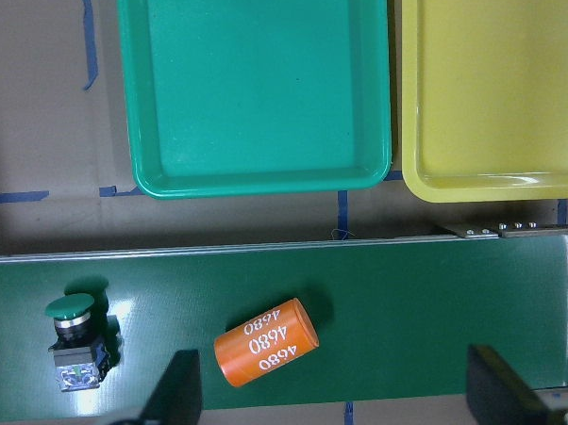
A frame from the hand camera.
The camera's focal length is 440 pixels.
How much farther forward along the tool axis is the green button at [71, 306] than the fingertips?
21.2 cm along the approach axis.
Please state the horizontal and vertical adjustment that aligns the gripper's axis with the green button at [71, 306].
Move the gripper 20.8 cm left and 5.9 cm down.
